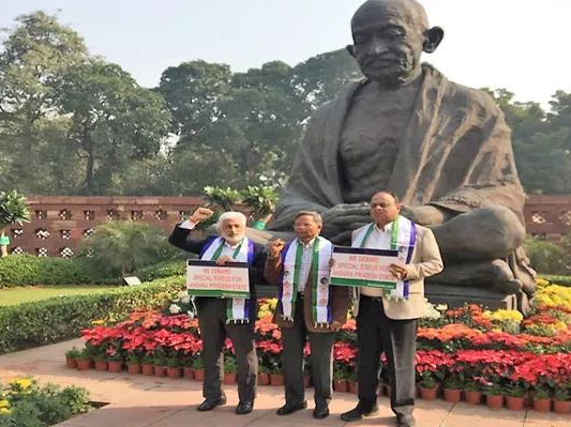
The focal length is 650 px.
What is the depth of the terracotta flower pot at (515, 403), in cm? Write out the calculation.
Edge pixels: (505, 402), (526, 402)
Real size ≈ 13.2 cm
Size in pixels = 526 − 505 = 21 px
Depth = focal length × real size ÷ size in pixels = 650 × 13.2 ÷ 21 = 408.6 cm
